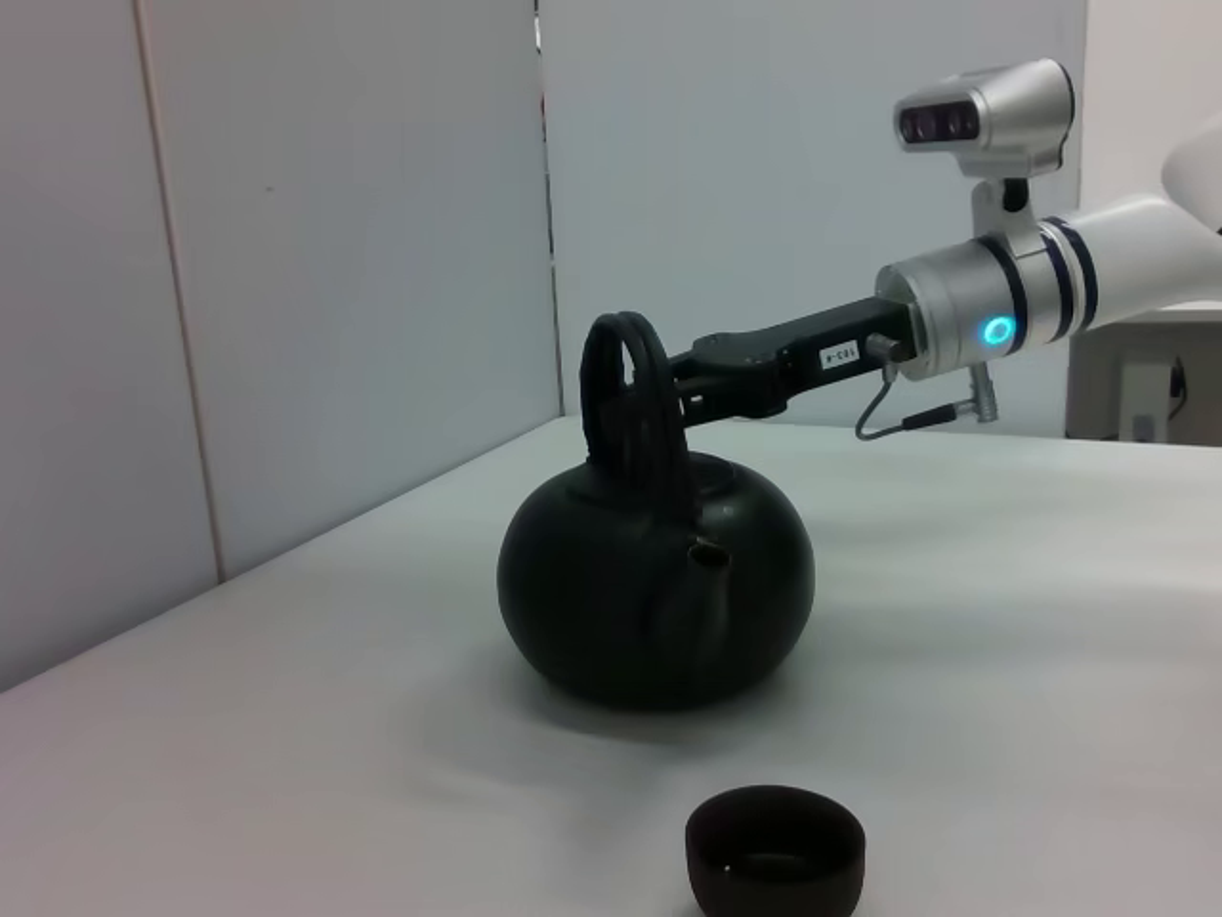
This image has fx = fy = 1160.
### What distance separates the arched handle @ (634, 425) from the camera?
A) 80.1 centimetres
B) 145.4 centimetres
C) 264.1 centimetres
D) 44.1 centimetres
D

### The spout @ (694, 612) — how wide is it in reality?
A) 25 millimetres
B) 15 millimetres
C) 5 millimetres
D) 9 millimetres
A

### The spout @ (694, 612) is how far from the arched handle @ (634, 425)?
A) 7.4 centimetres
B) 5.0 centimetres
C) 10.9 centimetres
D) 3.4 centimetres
A

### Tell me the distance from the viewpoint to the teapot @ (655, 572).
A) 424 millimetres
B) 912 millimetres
A

